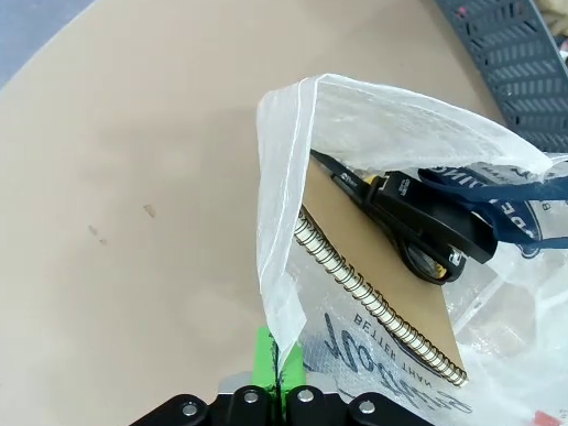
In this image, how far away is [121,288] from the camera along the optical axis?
35.3cm

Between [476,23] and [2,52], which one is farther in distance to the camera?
[2,52]

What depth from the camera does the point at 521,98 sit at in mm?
307

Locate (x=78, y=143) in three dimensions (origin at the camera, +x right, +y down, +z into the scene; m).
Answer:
(-0.185, -0.064, 0.325)

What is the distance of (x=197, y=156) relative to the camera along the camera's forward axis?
1.114ft

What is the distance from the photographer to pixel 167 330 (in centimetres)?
36.6

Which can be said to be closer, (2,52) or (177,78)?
(177,78)

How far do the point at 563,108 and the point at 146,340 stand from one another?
0.43 m

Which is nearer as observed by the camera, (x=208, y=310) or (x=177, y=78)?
(x=177, y=78)

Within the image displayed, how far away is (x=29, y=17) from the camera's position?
0.94 m

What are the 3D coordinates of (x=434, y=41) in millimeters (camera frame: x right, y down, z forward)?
(142, -165, 339)

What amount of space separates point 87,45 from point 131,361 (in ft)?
1.01

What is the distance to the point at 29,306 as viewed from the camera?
1.132 feet

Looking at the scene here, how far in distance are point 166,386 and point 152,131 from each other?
0.26 m

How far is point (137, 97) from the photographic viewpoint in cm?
32.4

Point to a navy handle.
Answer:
(525, 204)

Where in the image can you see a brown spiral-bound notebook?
(377, 286)

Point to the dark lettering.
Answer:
(360, 352)

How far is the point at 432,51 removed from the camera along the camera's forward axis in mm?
341

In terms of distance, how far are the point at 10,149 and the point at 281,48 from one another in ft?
0.89
